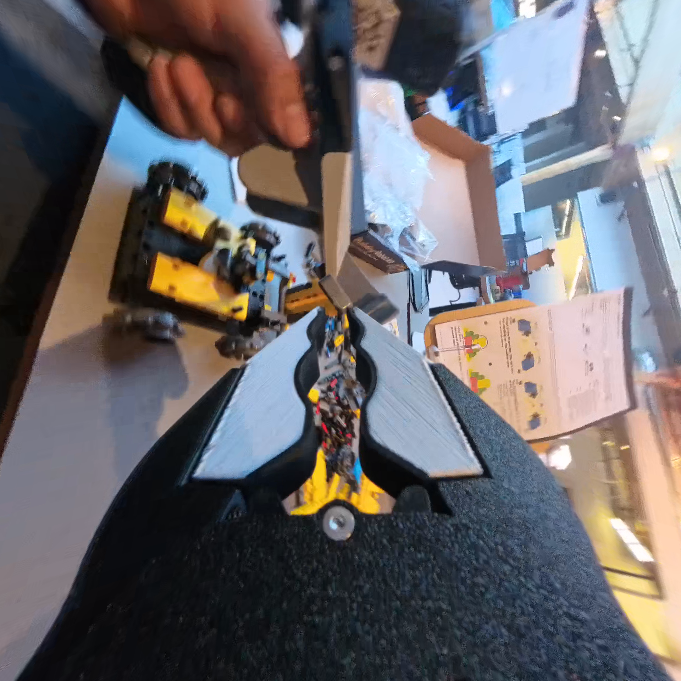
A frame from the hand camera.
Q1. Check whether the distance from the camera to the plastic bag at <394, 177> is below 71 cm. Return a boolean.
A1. true

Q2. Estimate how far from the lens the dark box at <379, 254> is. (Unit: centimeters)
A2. 47.8 cm

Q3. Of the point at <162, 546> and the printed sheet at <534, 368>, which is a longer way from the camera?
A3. the printed sheet at <534, 368>

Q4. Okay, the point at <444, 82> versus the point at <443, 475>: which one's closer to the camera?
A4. the point at <443, 475>

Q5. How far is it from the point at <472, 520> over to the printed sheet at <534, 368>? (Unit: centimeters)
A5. 65.1 cm

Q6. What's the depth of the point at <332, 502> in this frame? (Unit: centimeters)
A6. 35.1 cm

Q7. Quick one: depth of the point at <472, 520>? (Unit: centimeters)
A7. 5.6 cm

